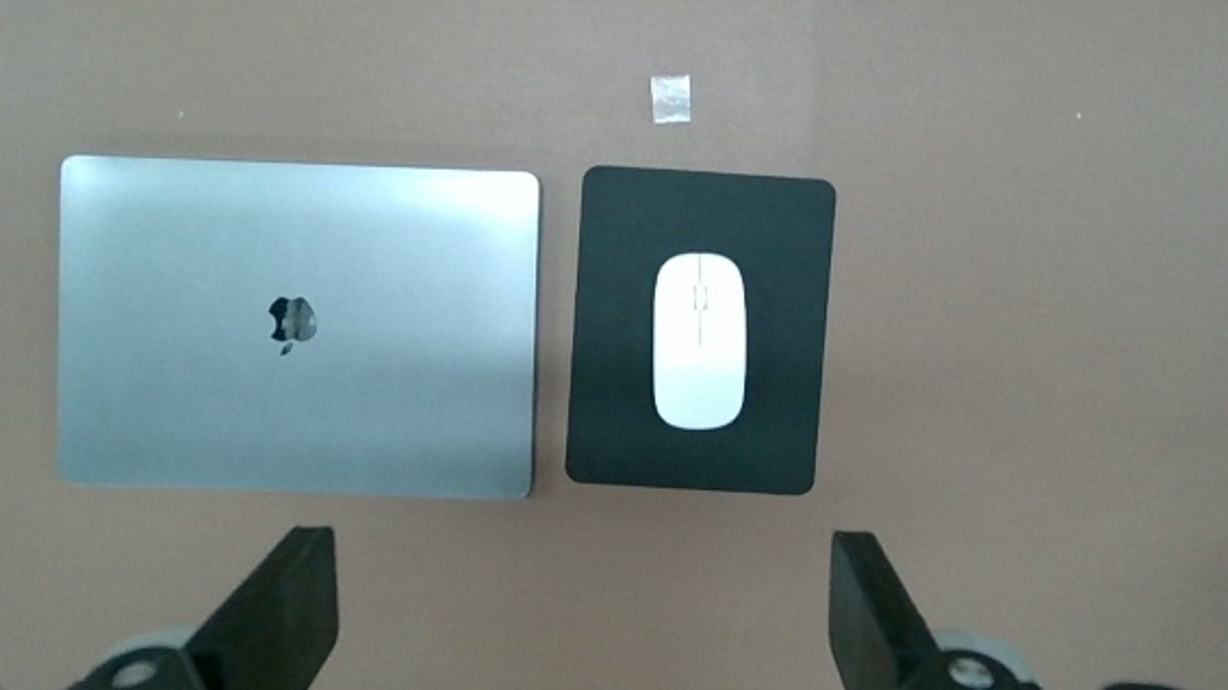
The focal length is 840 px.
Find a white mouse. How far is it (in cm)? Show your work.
Pixel: (701, 304)
Endpoints: (699, 252), (699, 428)
Size in the image = 428 - 252 = 176 px
Physical size ≈ 11.2 cm
Depth = focal length · physical size / size in the image = 840 · 11.2 / 176 = 53.5 cm
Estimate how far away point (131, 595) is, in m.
0.542
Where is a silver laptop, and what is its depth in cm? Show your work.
Pixel: (276, 326)
Endpoints: (58, 319), (535, 335)
Size in the image = √((535 - 58)² + (335 - 319)²) = 477 px
Physical size ≈ 30.2 cm
Depth = focal length · physical size / size in the image = 840 · 30.2 / 477 = 53.2 cm
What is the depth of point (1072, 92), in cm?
53.5
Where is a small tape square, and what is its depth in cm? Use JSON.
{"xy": [671, 105], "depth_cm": 53.3}
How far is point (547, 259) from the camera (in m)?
0.537
